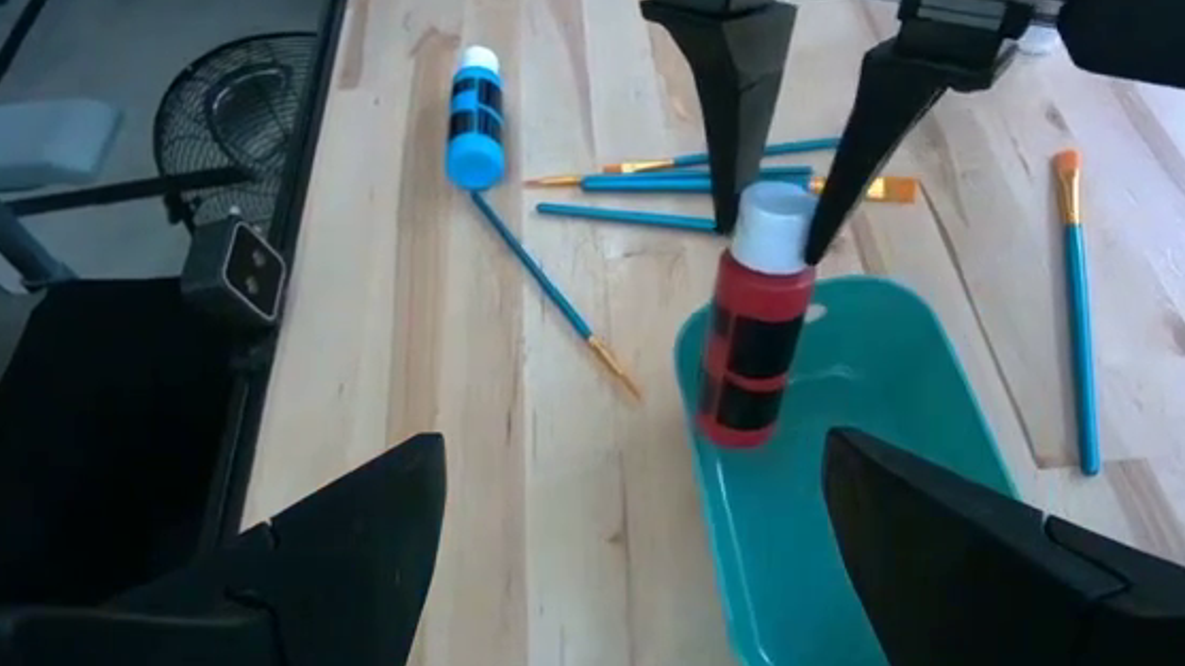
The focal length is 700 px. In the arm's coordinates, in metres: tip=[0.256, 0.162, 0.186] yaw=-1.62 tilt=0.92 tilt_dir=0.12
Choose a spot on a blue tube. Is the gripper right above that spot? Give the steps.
Blue tube: pixel (475, 118)
Going straight down, the gripper lands at: (721, 647)
Gap right in the picture ≈ -0.110 m
Gap up in the picture ≈ 0.282 m
Picture right, in the arm's axes = (cos(yaw), sin(yaw)) = (cos(-1.62), sin(-1.62)) = (-0.049, -0.999)
Picture up, in the arm's axes = (-sin(yaw), cos(yaw)) = (0.999, -0.049)
Move = gap right × picture right + gap up × picture up = -0.110 × (-0.049, -0.999) + 0.282 × (0.999, -0.049) = (0.287, 0.096) m
Target = tip + move = (0.256, 0.162) + (0.287, 0.096) = (0.543, 0.258) m
Length of the move = √(0.287² + 0.096²) = 0.303 m
Lined up (within 0.02 m)? 0.303 ≥ 0.02, so no
